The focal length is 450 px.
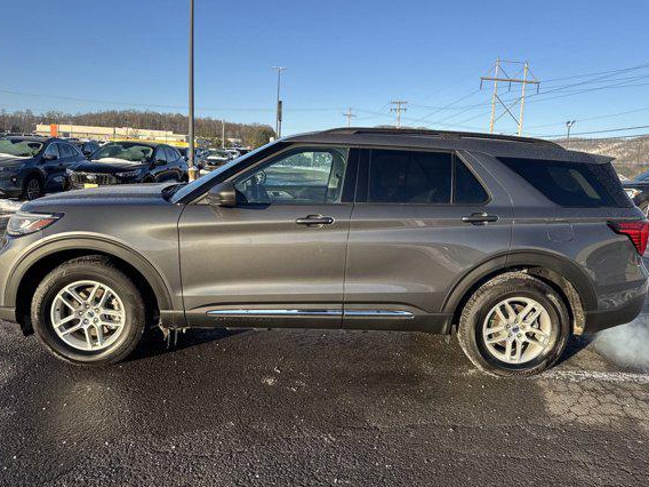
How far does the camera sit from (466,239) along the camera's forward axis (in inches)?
131

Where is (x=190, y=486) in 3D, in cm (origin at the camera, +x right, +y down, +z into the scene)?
(-68, 122, 233)

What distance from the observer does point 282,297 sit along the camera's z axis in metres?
3.31

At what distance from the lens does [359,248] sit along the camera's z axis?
10.7 feet

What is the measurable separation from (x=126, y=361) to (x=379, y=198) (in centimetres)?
232

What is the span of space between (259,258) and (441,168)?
1.54 m

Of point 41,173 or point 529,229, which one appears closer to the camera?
point 529,229

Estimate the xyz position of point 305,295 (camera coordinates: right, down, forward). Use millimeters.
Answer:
(-137, 379, 3328)

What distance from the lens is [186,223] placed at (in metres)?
3.24

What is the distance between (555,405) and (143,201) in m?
3.30

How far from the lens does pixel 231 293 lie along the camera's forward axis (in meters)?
3.30

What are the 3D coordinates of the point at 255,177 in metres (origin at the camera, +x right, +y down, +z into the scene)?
(-0.52, -0.49, 3.39)

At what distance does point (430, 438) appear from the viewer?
2782 mm

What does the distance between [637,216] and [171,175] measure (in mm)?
10911

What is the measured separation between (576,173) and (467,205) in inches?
38.8

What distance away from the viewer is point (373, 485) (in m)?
2.38

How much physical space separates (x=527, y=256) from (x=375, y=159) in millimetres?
1362

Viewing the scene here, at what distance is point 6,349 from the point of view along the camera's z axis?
373cm

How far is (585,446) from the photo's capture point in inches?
108

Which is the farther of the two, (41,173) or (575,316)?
(41,173)
